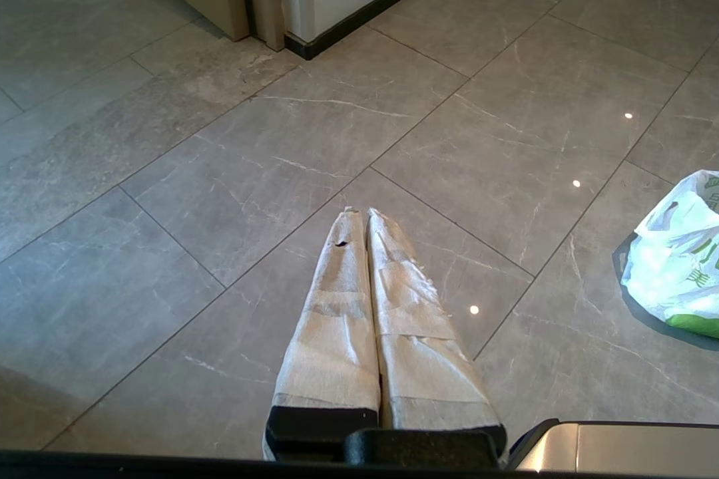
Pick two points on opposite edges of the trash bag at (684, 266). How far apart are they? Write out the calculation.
Actual size ≈ 25.4 cm
Edge pixels: (684, 178), (684, 328)
Apparent size = 328 − 178 = 150 px
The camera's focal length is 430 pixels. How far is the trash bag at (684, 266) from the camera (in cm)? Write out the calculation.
Distance from the camera = focal length × actual size ÷ apparent size = 430 × 25.4 ÷ 150 = 72.8 cm
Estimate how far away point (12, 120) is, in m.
1.07
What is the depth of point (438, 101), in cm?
108.2
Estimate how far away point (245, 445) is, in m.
0.67
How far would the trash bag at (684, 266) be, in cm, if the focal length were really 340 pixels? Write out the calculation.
Distance from the camera = focal length × actual size ÷ apparent size = 340 × 25.4 ÷ 150 = 57.6 cm
